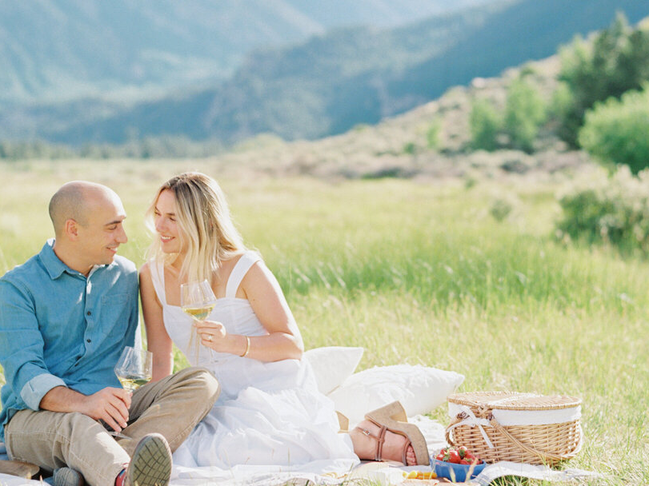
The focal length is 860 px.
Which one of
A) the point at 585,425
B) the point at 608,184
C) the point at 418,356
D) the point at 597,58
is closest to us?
the point at 585,425

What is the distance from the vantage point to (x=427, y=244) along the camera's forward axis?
11.9 metres

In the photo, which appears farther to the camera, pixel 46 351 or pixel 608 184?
pixel 608 184

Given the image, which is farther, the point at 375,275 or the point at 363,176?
the point at 363,176

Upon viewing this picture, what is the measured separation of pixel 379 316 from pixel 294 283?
201cm

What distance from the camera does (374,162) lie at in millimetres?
51037

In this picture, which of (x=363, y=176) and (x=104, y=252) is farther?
(x=363, y=176)

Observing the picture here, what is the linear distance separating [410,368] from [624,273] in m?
5.71

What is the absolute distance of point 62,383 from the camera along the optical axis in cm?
442

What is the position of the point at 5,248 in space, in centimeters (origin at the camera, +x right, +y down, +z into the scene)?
(-436, 8, 1169)

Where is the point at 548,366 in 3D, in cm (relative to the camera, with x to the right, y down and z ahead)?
(178, 98, 694)

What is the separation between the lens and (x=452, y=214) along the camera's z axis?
18.8m

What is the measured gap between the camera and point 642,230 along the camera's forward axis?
14.7 m

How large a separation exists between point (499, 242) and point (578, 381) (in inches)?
225

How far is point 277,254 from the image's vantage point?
1161cm

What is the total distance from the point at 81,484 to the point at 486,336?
13.7 ft

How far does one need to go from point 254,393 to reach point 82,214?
135 cm

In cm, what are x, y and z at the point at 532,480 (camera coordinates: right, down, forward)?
(107, 122, 451)

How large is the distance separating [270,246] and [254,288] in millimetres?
7790

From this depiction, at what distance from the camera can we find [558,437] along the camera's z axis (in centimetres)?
475

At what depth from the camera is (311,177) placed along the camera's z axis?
50.2m

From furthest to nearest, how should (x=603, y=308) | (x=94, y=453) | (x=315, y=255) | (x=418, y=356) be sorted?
(x=315, y=255) → (x=603, y=308) → (x=418, y=356) → (x=94, y=453)

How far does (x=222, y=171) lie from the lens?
200 feet
